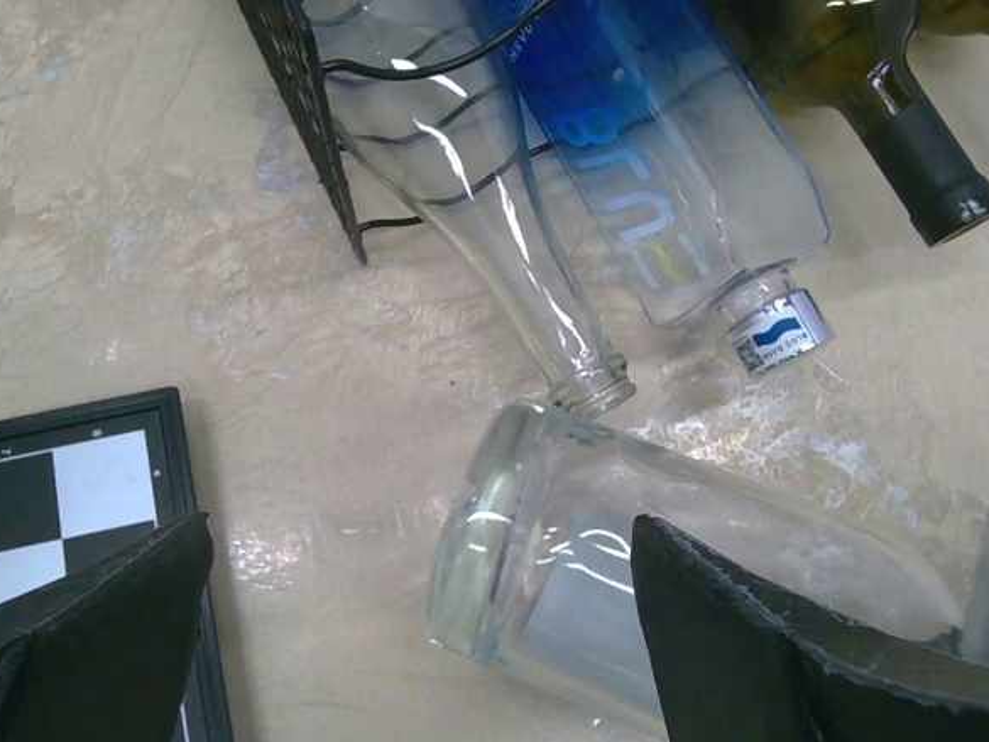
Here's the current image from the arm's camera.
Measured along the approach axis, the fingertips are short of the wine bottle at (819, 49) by 23.3 cm.
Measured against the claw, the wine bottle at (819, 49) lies right.
